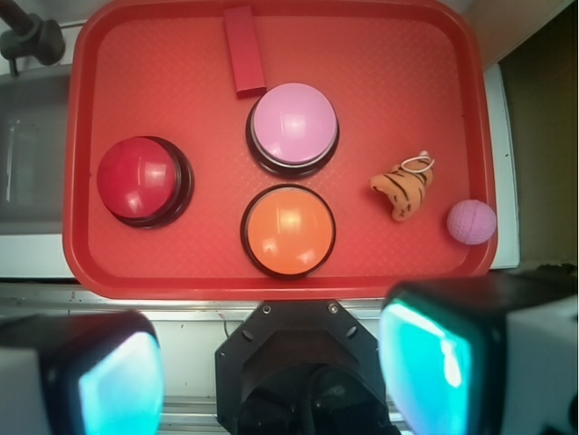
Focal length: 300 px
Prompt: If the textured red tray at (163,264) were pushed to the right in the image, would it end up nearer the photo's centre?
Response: yes

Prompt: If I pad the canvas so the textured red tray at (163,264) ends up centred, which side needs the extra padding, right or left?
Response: left

